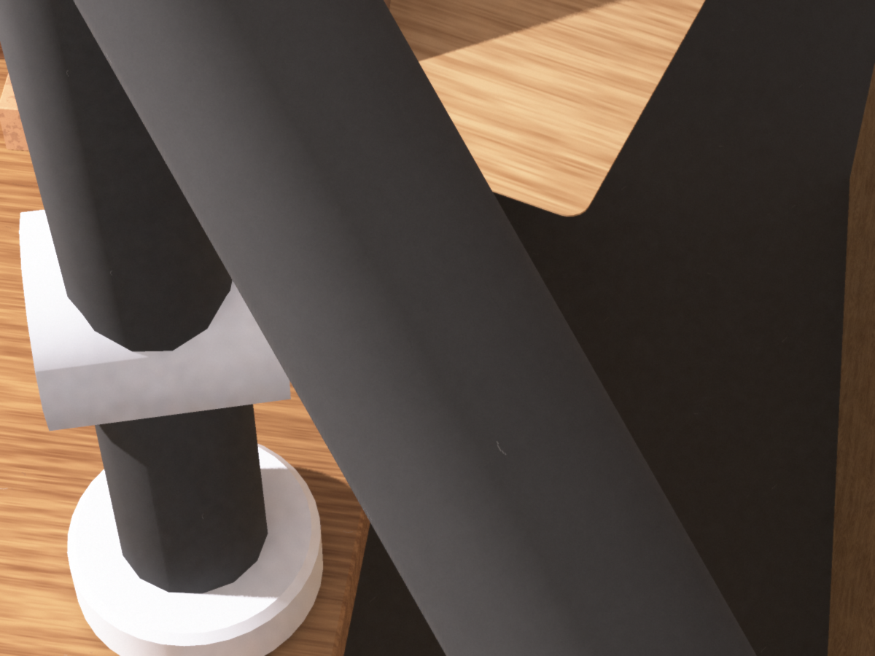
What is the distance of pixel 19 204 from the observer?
1.185 meters

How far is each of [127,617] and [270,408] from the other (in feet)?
0.508

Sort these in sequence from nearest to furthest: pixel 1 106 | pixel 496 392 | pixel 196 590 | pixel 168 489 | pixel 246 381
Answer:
pixel 496 392
pixel 246 381
pixel 168 489
pixel 196 590
pixel 1 106

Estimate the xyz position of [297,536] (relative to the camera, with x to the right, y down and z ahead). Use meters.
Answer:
(-0.064, 0.095, 1.014)

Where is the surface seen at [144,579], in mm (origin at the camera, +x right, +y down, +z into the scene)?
(-132, 113, 998)

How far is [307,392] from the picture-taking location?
0.546 meters

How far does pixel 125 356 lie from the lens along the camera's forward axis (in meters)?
0.845

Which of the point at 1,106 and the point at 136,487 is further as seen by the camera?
the point at 1,106

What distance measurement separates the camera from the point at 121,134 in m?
0.701

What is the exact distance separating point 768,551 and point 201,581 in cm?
108.5

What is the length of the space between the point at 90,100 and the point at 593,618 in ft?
0.830

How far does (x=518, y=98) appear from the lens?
1231 millimetres

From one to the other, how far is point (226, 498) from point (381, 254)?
43.8 centimetres

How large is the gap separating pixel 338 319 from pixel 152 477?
409 millimetres

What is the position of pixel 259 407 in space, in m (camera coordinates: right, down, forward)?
(-0.089, 0.039, 1.102)

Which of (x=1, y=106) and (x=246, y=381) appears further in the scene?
(x=1, y=106)

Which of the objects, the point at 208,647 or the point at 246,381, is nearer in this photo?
the point at 246,381

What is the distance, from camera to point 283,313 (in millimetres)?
539

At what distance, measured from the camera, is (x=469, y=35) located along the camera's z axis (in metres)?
1.262

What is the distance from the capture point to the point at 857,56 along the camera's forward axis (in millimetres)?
2376

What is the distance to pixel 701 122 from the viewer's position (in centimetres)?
231.7

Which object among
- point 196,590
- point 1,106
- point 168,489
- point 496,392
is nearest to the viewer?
point 496,392

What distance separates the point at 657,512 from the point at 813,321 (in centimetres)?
164.0
